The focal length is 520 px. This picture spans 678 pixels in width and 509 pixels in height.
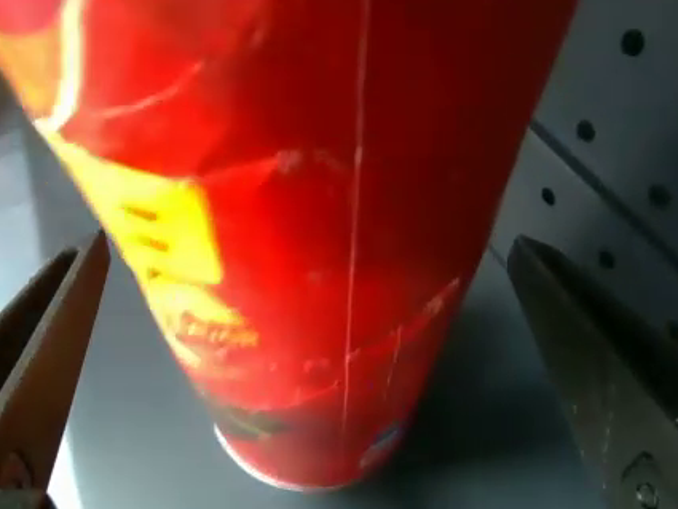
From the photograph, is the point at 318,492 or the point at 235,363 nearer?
the point at 235,363

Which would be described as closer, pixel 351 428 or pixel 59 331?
pixel 59 331

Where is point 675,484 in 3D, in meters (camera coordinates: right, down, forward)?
(0.047, 0.032, 0.077)

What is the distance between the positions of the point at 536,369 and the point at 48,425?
0.148 meters

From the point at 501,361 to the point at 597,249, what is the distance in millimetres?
48

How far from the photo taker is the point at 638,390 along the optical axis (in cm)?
8.3

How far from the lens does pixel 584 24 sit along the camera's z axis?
0.130m

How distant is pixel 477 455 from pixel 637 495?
82 mm

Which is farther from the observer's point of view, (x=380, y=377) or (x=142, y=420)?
(x=142, y=420)

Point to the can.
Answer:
(310,217)

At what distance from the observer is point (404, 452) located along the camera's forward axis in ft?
0.543

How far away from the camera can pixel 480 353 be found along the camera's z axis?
182 millimetres

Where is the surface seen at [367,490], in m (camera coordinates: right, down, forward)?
(0.009, 0.073, 0.159)

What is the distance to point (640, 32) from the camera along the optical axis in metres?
0.118

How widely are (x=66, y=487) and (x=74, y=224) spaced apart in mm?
116

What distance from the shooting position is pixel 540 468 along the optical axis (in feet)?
0.527

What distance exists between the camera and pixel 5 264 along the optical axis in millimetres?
212

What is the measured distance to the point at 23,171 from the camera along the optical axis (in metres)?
0.244
